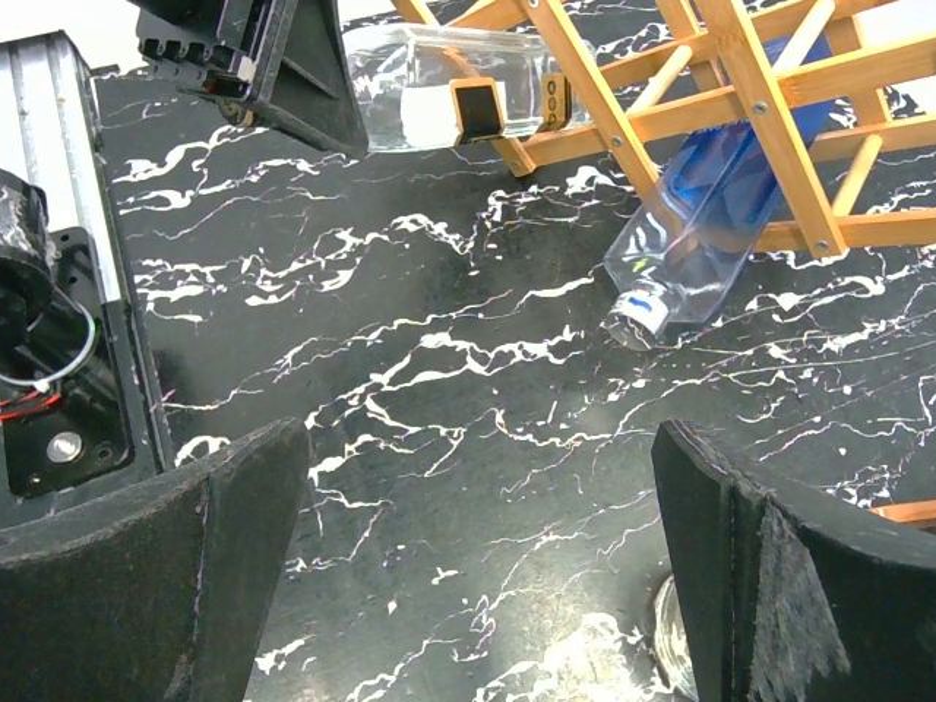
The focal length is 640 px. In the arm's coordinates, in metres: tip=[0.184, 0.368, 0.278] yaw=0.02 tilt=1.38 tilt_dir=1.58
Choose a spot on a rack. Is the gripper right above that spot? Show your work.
Rack: at (797, 179)
Going straight down, the gripper lands at: (477, 600)
Gap right in the image: about 0.174 m
Gap up in the image: about 0.201 m
Image right, in the arm's axes = (cos(yaw), sin(yaw)) = (cos(0.02), sin(0.02)) = (1.000, 0.020)
Image up, in the arm's axes = (-sin(yaw), cos(yaw)) = (-0.020, 1.000)
Move = gap right * image right + gap up * image up = 0.174 * (1.000, 0.020) + 0.201 * (-0.020, 1.000) = (0.170, 0.204) m
Goal = tip + move = (0.184, 0.368) + (0.170, 0.204) = (0.354, 0.572) m
Distance to move = sqrt(0.170^2 + 0.204^2) = 0.266 m
Lined up (within 0.02 m)? 0.266 >= 0.02, so no
